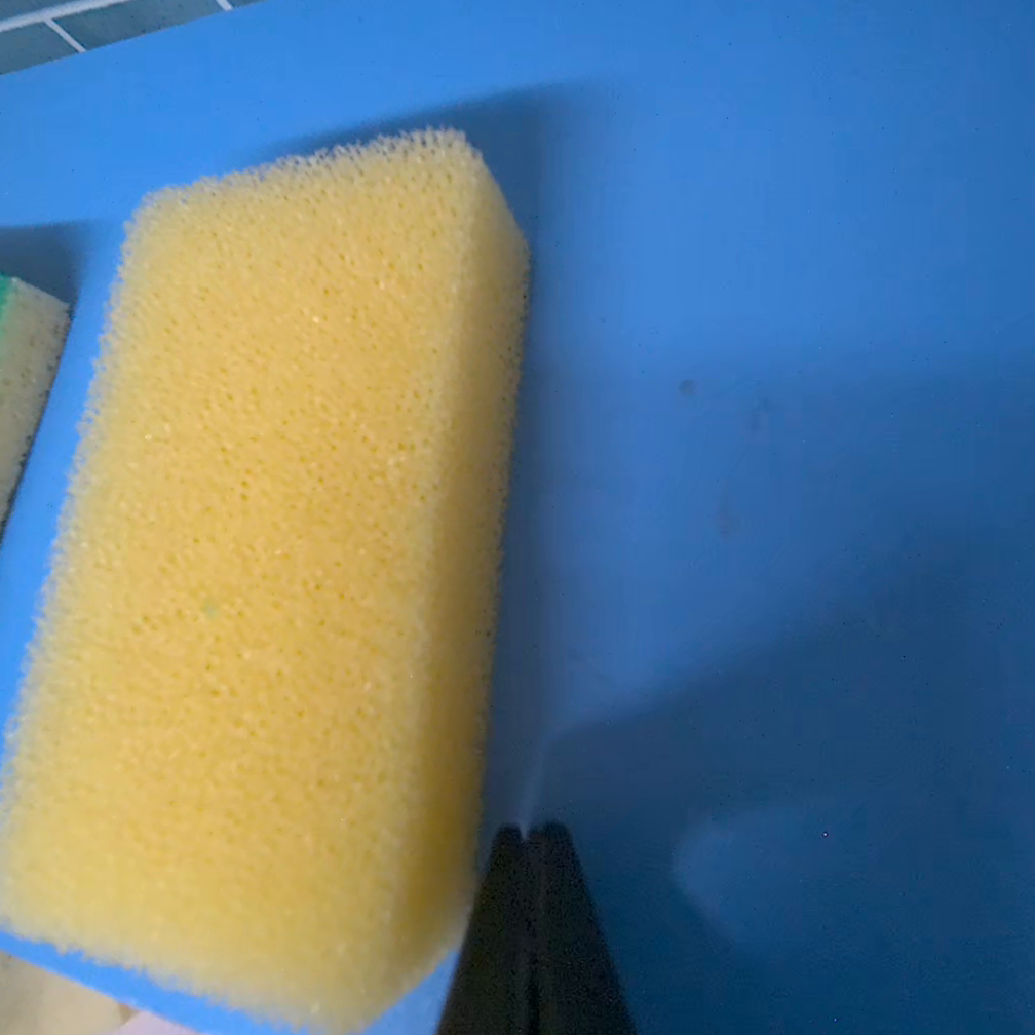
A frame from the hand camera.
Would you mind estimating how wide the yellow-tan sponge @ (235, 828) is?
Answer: 0.071 m
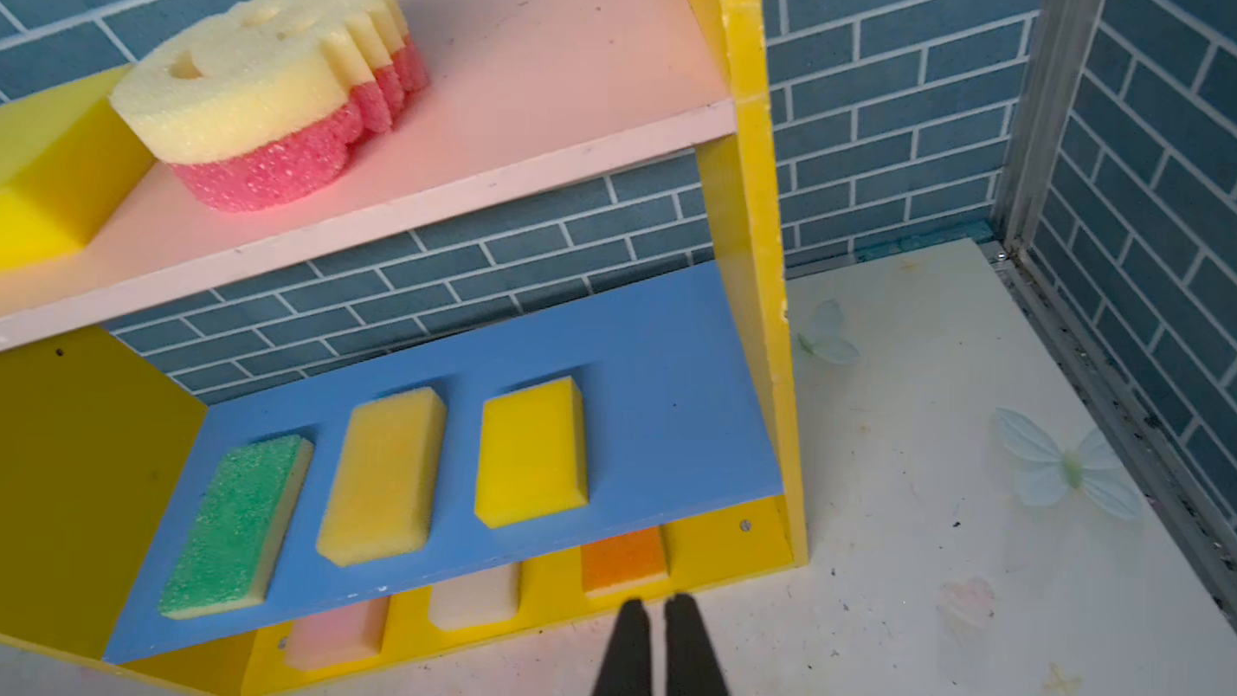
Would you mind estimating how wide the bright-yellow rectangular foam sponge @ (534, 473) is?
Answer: 0.075 m
